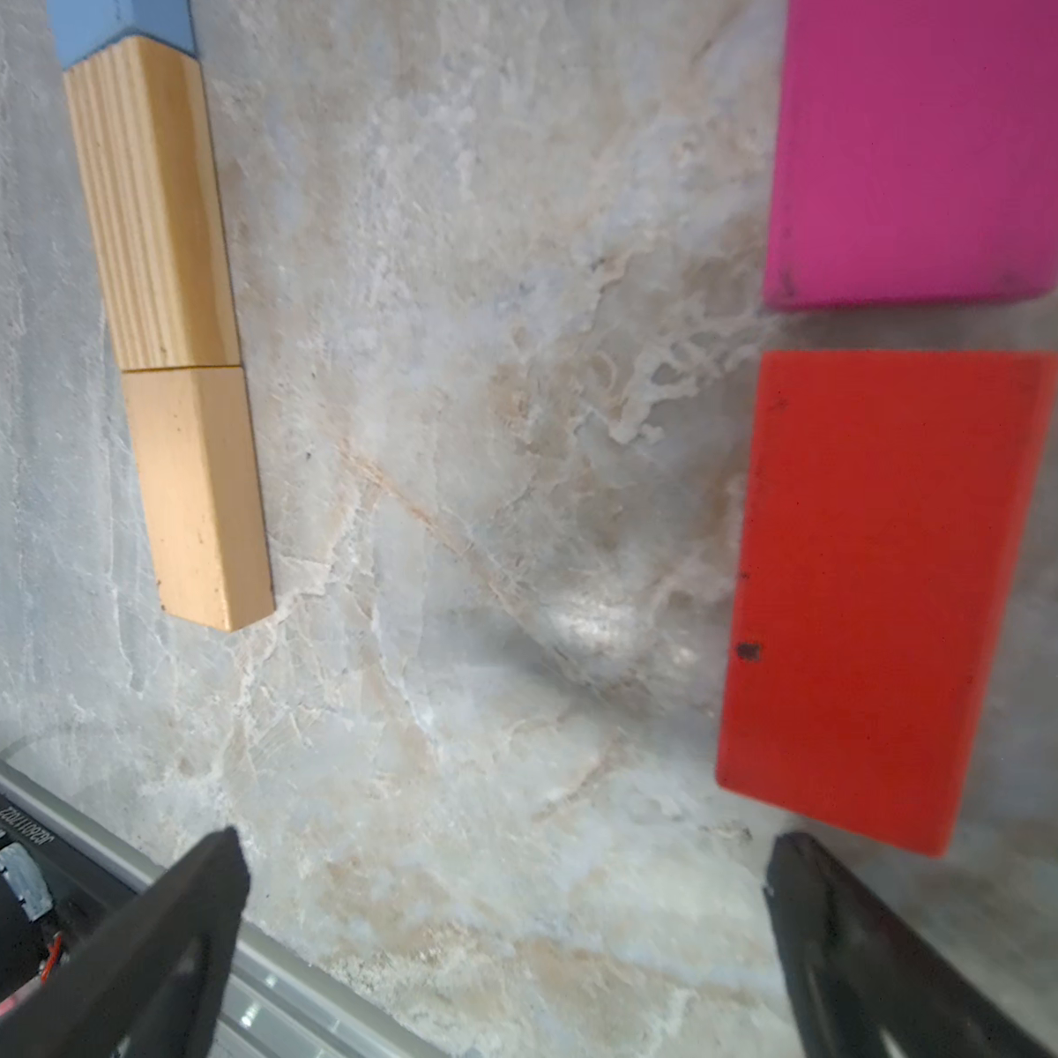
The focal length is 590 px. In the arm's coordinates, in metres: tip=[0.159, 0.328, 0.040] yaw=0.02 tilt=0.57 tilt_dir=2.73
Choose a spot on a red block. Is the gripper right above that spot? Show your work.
Red block: at (882, 596)
Going straight down, the gripper lands at: (593, 770)
Gap right in the image ≈ 0.044 m
Gap up in the image ≈ 0.047 m
Image right, in the arm's axes = (cos(yaw), sin(yaw)) = (cos(0.02), sin(0.02)) = (1.000, 0.020)
Image up, in the arm's axes = (-sin(yaw), cos(yaw)) = (-0.020, 1.000)
Move = gap right · image right + gap up · image up = 0.044 · (1.000, 0.020) + 0.047 · (-0.020, 1.000) = (0.043, 0.048) m
Goal = tip + move = (0.159, 0.328) + (0.043, 0.048) = (0.202, 0.376) m
Length of the move = √(0.043² + 0.048²) = 0.064 m
Lined up (within 0.02 m)? 0.064 ≥ 0.02, so no
